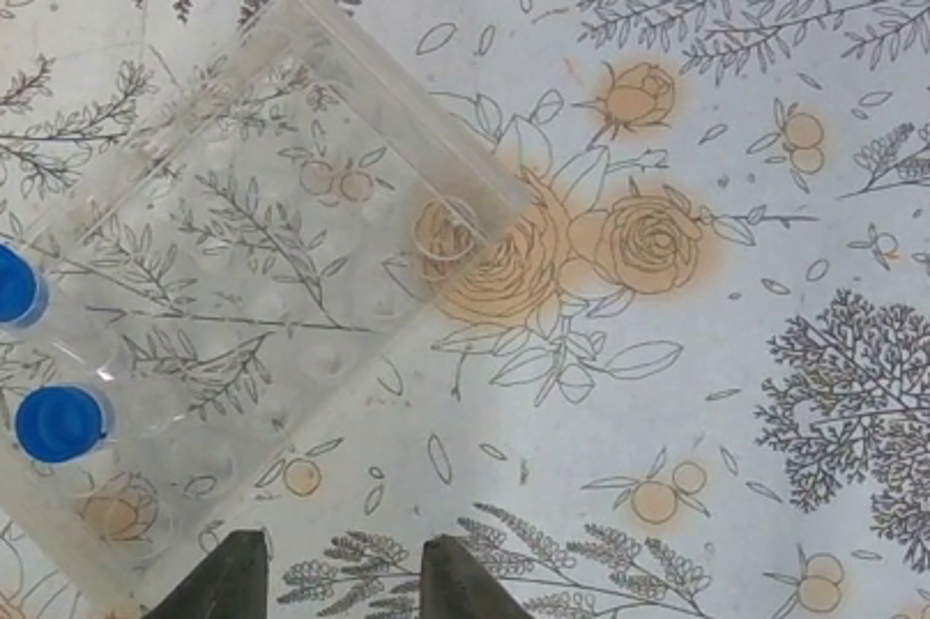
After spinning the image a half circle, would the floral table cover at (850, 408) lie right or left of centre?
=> left
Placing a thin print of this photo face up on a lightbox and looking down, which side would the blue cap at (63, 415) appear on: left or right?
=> left
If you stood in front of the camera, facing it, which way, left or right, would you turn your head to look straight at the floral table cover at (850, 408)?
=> left
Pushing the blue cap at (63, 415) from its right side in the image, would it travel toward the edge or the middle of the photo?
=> the edge
